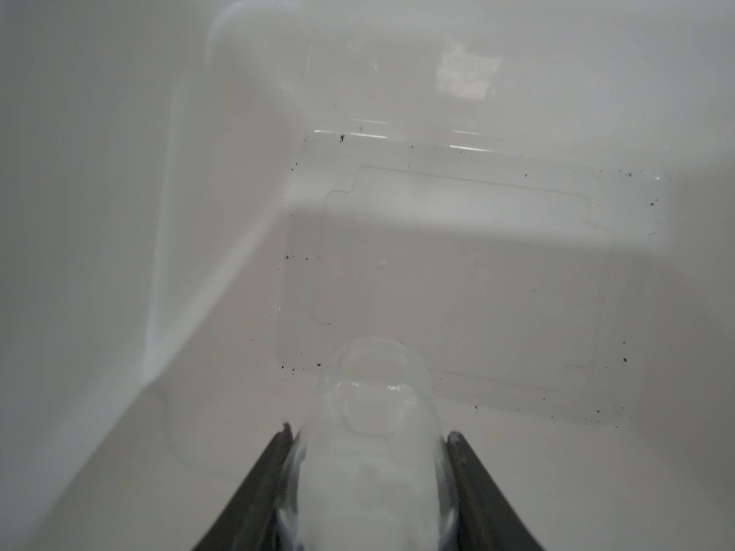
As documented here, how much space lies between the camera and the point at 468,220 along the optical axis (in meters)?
0.23

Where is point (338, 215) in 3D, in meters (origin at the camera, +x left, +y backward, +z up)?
(0.022, -0.240, 0.044)

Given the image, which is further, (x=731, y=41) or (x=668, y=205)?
(x=668, y=205)

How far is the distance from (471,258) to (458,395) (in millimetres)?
98

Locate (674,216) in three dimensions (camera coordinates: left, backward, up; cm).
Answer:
(-21.6, -21.5, 3.9)

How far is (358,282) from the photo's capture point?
9.44 inches

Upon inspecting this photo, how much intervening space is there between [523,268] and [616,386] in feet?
0.35

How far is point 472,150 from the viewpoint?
0.750 feet

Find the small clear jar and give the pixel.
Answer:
(376, 386)

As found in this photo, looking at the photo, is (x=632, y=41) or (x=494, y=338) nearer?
(x=632, y=41)

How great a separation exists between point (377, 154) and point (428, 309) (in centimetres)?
11.7

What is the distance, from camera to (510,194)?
8.94 inches

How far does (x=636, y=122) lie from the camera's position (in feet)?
0.57

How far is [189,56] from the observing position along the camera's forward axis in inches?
4.98

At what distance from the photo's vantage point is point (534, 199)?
226mm

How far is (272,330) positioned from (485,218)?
0.603ft

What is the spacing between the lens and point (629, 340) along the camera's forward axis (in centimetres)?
22.3

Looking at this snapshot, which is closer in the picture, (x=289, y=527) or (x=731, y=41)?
(x=289, y=527)
